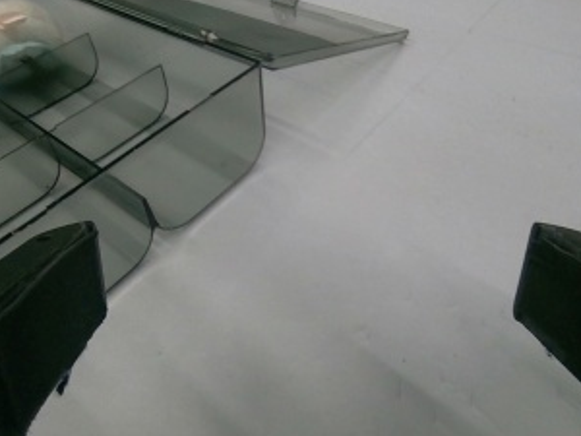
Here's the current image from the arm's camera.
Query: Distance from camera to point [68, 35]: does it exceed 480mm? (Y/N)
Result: N
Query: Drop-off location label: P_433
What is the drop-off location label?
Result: The drop-off location label is P_433.
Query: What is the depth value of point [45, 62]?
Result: roughly 205mm
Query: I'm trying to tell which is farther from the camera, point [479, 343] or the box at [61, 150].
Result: the box at [61, 150]
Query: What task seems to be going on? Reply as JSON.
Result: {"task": "putting items into or taking them out of a clear compartment box"}
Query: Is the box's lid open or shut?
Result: Open
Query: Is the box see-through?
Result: Yes, it's see-through.
